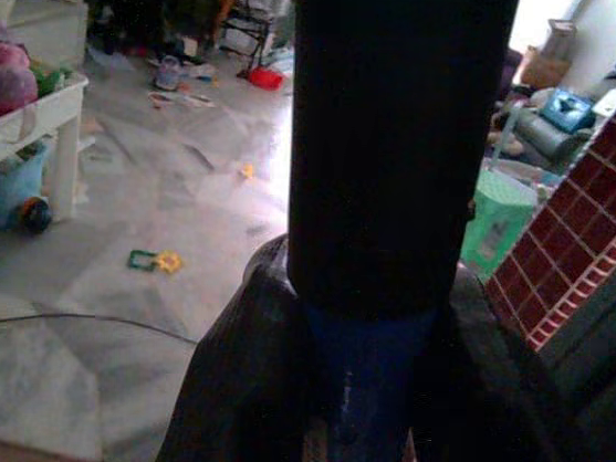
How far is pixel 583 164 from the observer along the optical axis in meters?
0.658

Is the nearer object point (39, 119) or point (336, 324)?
point (336, 324)

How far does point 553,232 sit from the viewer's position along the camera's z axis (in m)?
0.672

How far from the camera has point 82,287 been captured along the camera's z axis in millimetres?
1073

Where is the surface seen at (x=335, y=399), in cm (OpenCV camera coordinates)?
(0.4, 2.6, 7.0)

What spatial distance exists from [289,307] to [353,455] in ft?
0.102

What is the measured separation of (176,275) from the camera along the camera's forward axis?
3.990 feet

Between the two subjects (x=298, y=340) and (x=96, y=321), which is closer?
(x=298, y=340)

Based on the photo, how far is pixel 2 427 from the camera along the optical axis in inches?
31.17

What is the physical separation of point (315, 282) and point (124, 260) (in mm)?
1236

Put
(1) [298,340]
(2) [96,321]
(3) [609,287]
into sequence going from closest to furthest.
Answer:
(1) [298,340] < (3) [609,287] < (2) [96,321]

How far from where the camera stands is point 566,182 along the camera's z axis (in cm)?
67.9

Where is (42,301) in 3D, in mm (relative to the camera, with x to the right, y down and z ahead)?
(-592, 157, 1003)

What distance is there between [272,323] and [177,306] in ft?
3.716

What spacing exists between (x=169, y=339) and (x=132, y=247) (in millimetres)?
336

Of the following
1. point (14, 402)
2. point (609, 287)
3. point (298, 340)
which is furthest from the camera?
point (14, 402)

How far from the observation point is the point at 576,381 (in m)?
0.647

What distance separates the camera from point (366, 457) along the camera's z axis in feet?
0.249

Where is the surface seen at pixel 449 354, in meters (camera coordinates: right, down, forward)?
(0.020, 0.017, 0.063)

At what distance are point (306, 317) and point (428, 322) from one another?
18 mm

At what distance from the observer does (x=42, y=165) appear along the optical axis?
116.8cm

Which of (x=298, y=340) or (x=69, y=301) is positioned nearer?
(x=298, y=340)

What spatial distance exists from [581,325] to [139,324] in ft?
2.892
